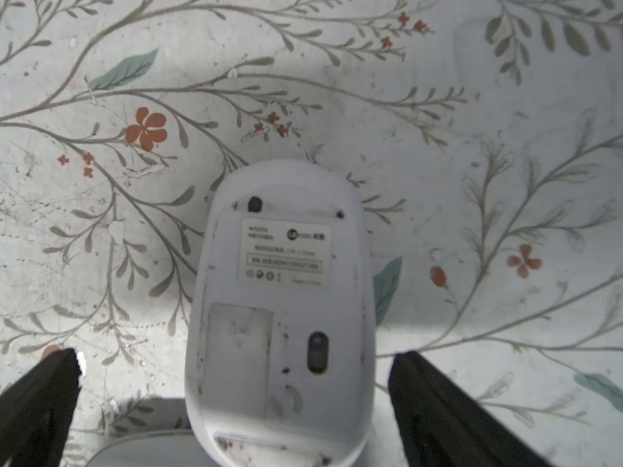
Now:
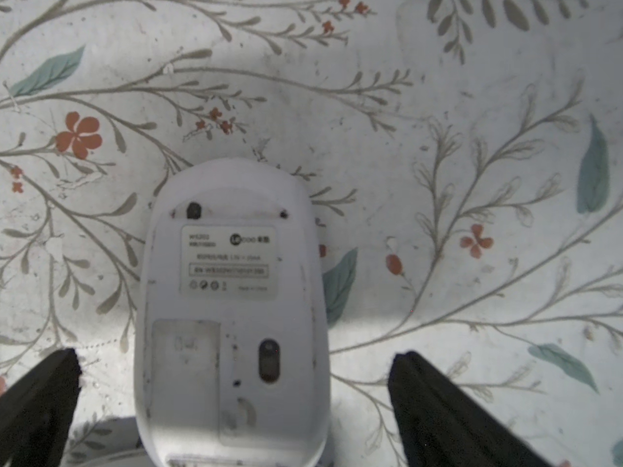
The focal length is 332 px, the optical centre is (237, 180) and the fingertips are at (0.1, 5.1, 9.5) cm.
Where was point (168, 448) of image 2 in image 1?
[216, 425]
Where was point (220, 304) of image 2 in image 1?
[274, 294]
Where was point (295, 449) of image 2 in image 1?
[338, 440]
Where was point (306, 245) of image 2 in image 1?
[359, 245]
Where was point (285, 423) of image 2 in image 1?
[330, 414]
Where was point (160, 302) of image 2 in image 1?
[218, 286]
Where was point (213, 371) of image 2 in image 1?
[263, 356]
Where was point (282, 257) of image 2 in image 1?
[336, 254]
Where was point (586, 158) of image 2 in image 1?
out of view
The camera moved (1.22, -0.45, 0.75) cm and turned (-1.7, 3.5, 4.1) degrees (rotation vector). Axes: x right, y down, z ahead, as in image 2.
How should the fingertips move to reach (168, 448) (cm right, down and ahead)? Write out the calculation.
Same point in image 1: (216, 425)
Lens distortion: small
Corrected for the turn = (216, 425) rotated by (1.7, -3.5, -4.1) degrees = (213, 413)
Disparity in x = 213 − 168 = 45 px
Pixels from centre = 213 − 237 = -24 px
Depth = (focal length × move right − pixels from centre × move ahead) / disparity = (332 × 1.22 − (-24) × 0.75) / 45 = (405.04 − (-18)) / 45 = 423.04 / 45 = 9.4 cm
Right of the camera ≈ -2.0 cm
Down from the camera ≈ 7.1 cm
From the fingertips = (right, down, depth) − fingertips = (-2.0, 7.1, 9.4) − (0.1, 5.1, 9.5) = (-2.1, 2.0, -0.1) cm
Between the fingers? maybe
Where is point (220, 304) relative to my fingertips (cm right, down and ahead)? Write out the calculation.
Same point in image 1: (274, 294)
Lens distortion: small
Corrected for the turn = (274, 294) rotated by (1.7, -3.5, -4.1) degrees = (261, 280)
Disparity in x = 261 − 220 = 41 px
Pixels from centre = 261 − 237 = 24 px
Depth = (focal length × move right − pixels from centre × move ahead) / disparity = (332 × 1.22 − 24 × 0.75) / 41 = (405.04 − 18) / 41 = 387.04 / 41 = 9.4 cm
Right of the camera ≈ -0.5 cm
Down from the camera ≈ 3.3 cm
From the fingertips = (right, down, depth) − fingertips = (-0.5, 3.3, 9.4) − (0.1, 5.1, 9.5) = (-0.6, -1.8, -0.1) cm
Between the fingers? maybe
